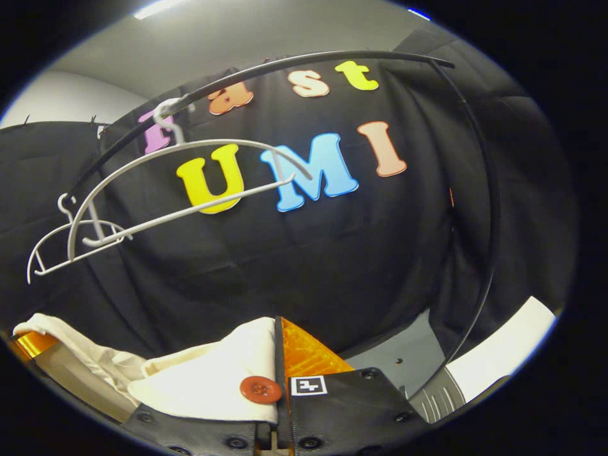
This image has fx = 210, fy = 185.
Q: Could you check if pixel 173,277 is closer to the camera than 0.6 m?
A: No
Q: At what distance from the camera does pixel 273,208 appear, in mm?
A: Depth: 811 mm.
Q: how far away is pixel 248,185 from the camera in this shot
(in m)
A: Pixel 248,185 sits about 0.795 m away.
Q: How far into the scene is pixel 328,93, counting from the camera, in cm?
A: That's 77.4 cm.
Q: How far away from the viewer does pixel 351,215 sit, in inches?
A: It's roughly 34.1 in from the lens.
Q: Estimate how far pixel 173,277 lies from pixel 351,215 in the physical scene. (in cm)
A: They're about 87.3 cm apart.
